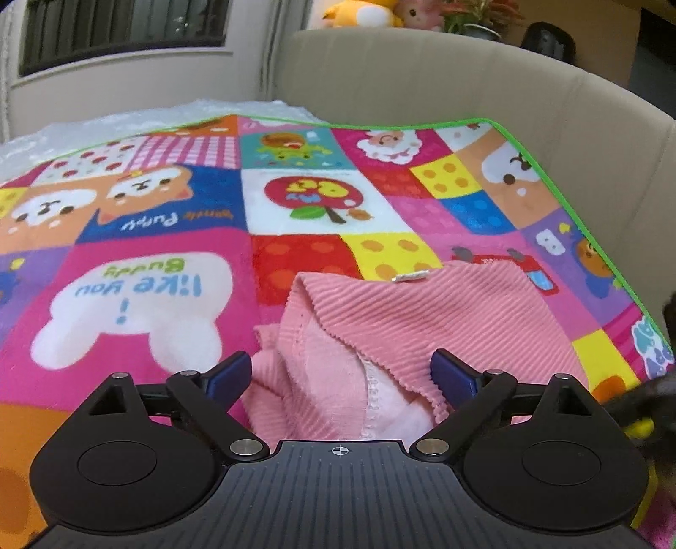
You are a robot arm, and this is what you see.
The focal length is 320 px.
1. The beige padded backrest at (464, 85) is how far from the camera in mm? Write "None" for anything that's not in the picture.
The depth is 506 mm.
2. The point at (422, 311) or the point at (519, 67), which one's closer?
The point at (422, 311) is nearer.
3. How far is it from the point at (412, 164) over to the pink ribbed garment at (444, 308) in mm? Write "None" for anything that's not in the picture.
Roughly 434 mm.
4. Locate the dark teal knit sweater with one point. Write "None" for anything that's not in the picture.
None
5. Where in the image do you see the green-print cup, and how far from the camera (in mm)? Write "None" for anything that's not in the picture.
None
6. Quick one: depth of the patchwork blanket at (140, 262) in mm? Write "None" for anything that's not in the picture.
It's 220 mm away.
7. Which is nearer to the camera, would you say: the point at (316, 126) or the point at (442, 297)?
The point at (442, 297), by the look of it.
